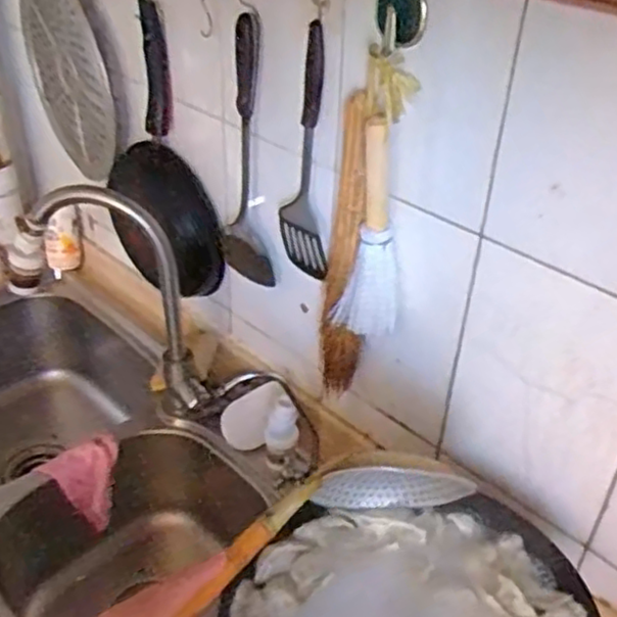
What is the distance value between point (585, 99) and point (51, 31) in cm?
82.4

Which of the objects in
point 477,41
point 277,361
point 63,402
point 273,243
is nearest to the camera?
point 477,41

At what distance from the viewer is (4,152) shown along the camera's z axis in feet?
4.006

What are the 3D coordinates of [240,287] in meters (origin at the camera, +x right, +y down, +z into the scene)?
(-0.098, -0.031, 1.048)

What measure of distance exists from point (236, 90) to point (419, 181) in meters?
0.284

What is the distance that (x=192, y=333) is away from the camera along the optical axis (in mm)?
1101

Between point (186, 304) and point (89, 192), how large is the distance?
26.1cm

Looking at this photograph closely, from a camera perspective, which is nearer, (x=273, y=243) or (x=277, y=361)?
(x=273, y=243)

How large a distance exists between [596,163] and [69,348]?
3.318 feet

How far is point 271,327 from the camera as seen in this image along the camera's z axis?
1.065m

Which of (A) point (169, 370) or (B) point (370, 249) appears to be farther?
(A) point (169, 370)

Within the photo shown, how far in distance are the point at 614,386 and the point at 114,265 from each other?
3.044 ft

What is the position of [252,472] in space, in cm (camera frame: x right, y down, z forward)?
(-7.3, 22.0, 95.7)

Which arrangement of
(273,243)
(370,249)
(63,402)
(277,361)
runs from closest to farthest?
1. (370,249)
2. (273,243)
3. (277,361)
4. (63,402)

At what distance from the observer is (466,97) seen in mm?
641

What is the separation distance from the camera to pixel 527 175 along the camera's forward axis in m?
0.626

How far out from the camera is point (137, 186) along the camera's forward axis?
3.498 feet

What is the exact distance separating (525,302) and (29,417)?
94.7cm

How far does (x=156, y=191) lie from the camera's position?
1061 millimetres

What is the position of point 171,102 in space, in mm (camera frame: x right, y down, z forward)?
(-184, -279, 972)

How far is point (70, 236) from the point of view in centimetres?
129.7

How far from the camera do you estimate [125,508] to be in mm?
1073

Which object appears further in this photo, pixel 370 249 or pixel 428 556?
pixel 370 249
